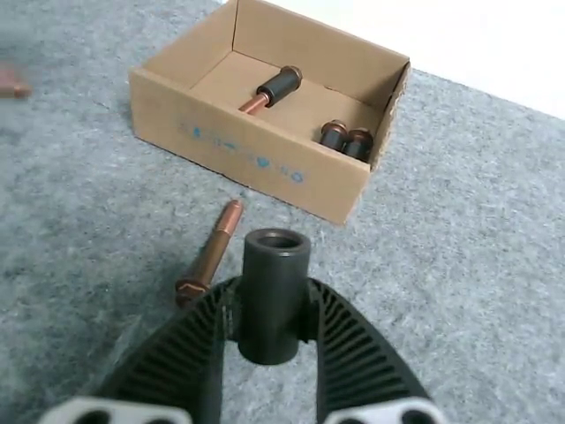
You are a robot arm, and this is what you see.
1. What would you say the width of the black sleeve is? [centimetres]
Approx. 2.0 centimetres
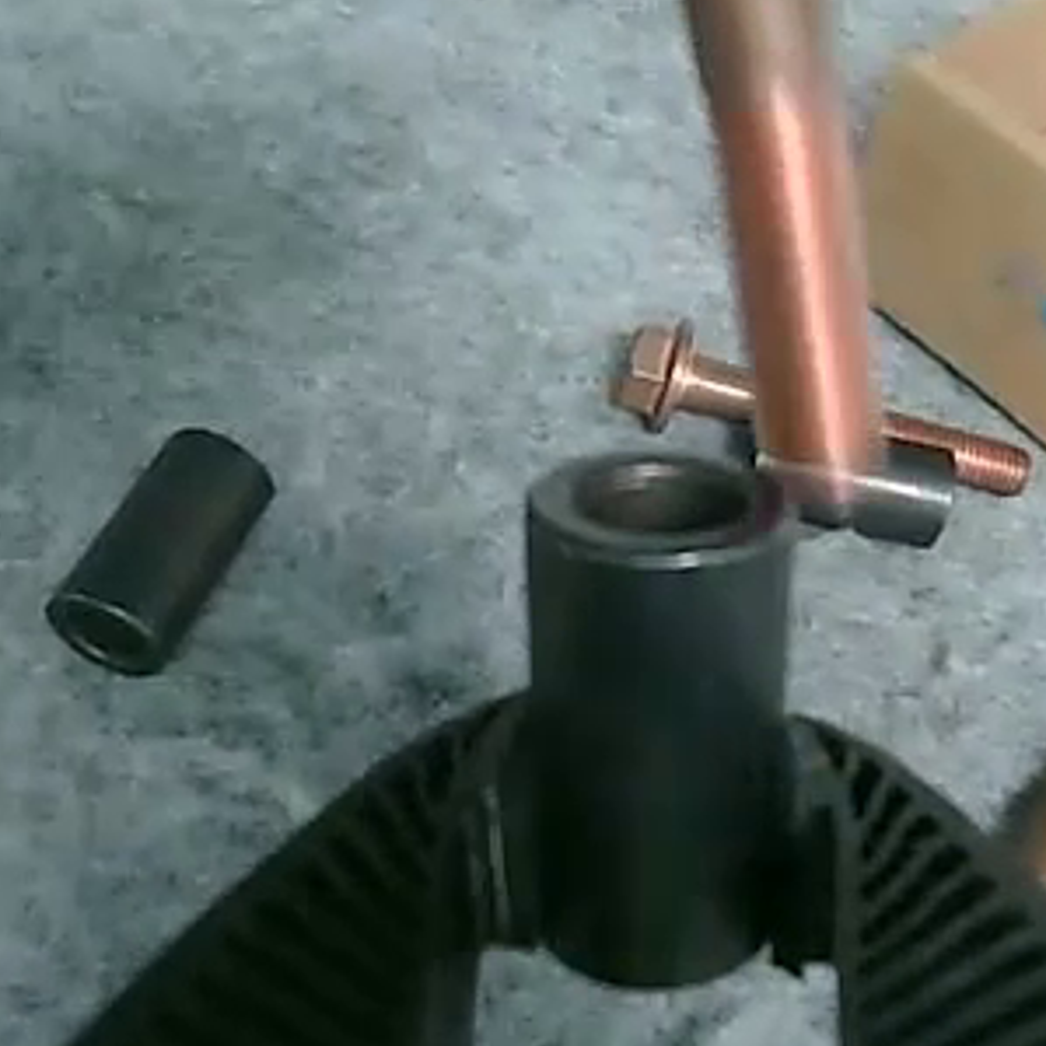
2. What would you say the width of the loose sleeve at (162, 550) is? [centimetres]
Approx. 1.8 centimetres
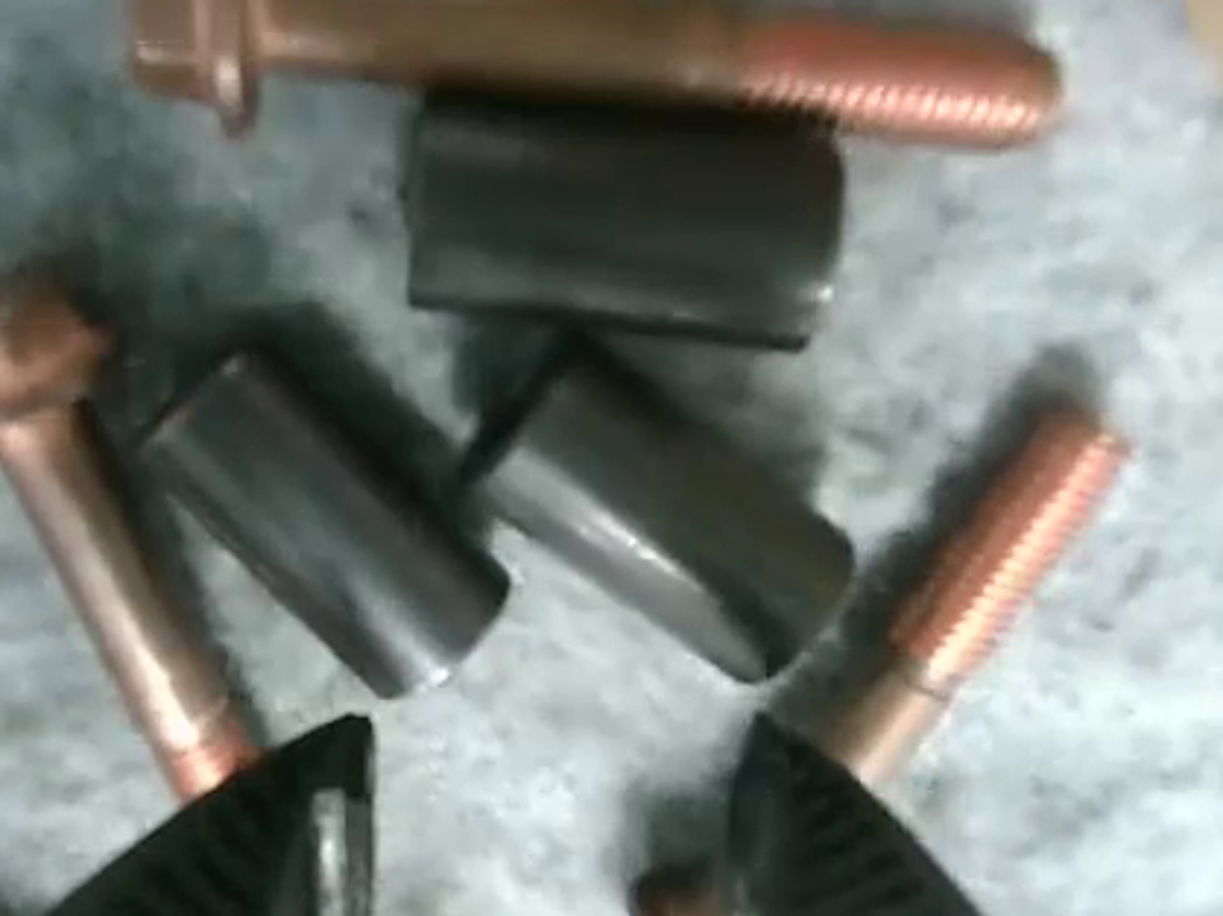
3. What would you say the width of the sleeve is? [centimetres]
Approx. 1.6 centimetres
